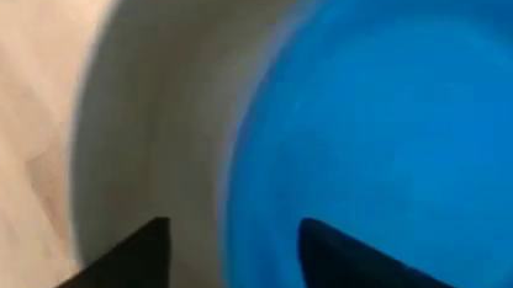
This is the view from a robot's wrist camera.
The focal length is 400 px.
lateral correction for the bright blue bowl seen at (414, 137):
right
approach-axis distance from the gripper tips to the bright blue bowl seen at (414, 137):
1.6 inches
